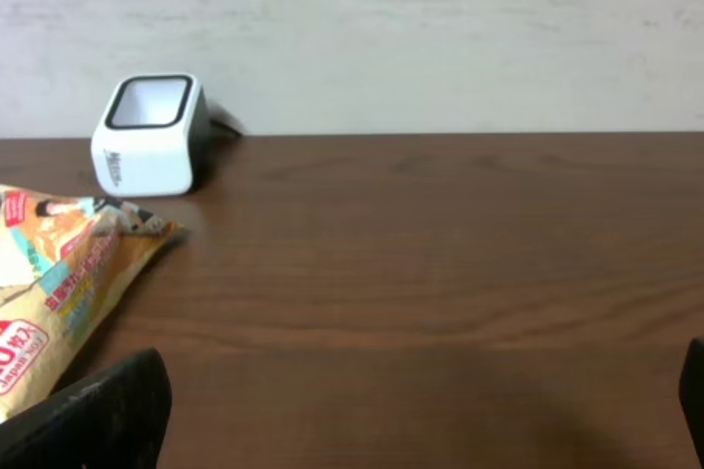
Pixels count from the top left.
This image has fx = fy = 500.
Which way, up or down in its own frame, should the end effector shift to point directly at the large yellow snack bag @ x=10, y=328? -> Down.
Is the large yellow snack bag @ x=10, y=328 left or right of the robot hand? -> Left.
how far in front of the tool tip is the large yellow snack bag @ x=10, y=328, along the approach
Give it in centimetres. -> 14.0 cm.
